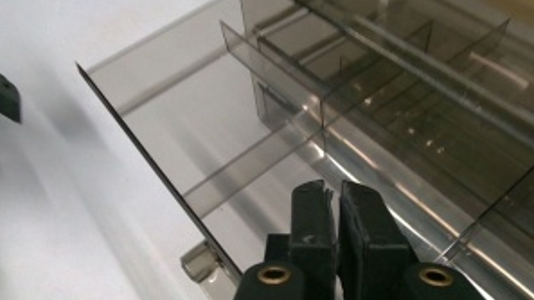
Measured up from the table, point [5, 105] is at 0.05 meters.
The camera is 0.20 meters above the table.
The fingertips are 0.10 meters off the table.
